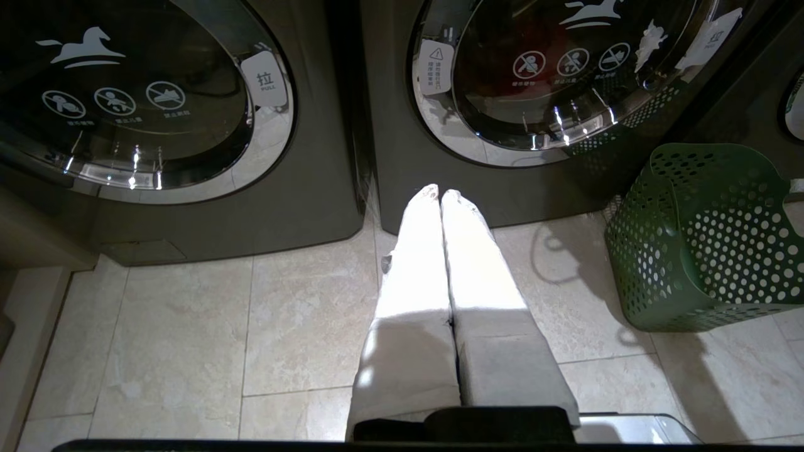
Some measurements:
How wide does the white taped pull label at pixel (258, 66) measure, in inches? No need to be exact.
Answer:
2 in.
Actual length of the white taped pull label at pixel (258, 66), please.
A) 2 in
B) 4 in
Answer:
B
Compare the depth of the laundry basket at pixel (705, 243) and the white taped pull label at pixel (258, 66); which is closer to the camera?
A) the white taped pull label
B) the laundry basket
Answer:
A
